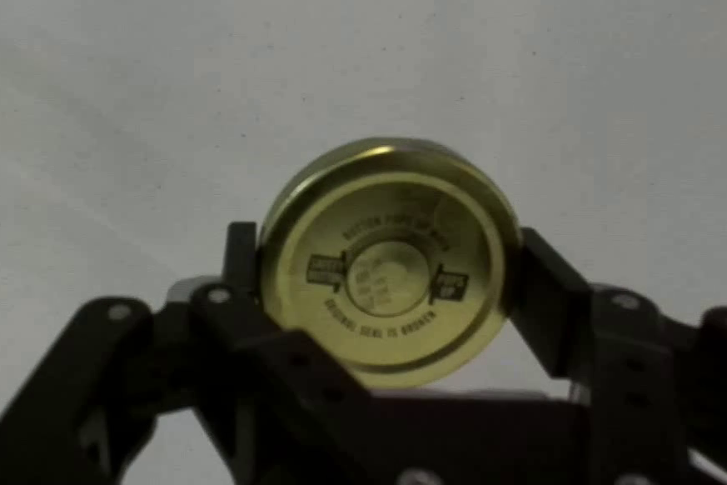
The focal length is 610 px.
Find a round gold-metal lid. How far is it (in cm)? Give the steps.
Position in the image: (390, 240)
Edge pixels: (289, 183), (498, 330)
Apparent size = √((498 - 289)² + (330 - 183)²) = 256 px
Real size ≈ 6.3 cm
Distance from the camera = focal length × real size / apparent size = 610 × 6.3 / 256 = 15.0 cm
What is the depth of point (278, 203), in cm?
14.4
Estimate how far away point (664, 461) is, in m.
0.072
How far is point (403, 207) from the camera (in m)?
0.139
